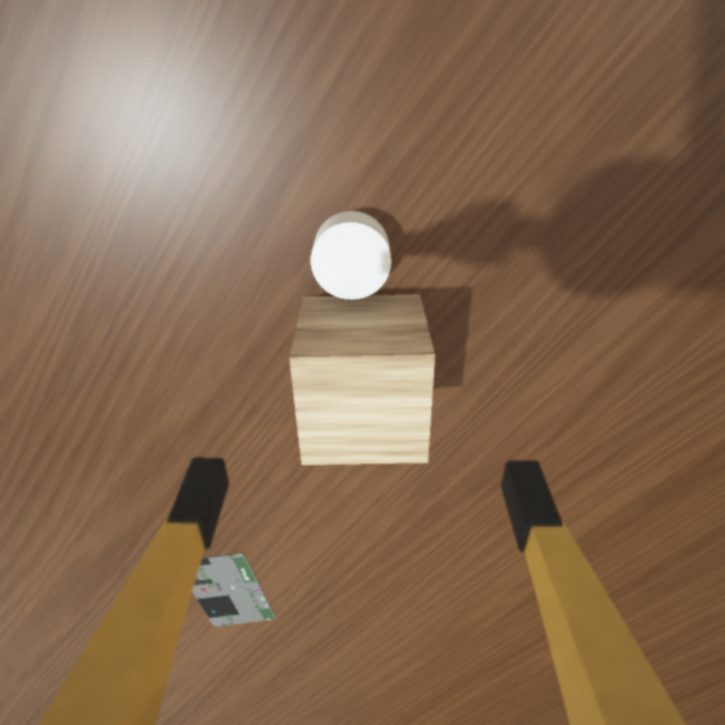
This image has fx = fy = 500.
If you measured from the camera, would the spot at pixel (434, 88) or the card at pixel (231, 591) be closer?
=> spot at pixel (434, 88)
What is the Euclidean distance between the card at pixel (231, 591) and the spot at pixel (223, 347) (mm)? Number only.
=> 222
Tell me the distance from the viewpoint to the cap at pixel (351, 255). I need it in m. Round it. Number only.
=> 0.23
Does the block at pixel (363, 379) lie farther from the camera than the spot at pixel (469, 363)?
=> nope
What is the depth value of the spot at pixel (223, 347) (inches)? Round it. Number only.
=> 11
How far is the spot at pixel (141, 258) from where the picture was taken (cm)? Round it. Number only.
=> 25
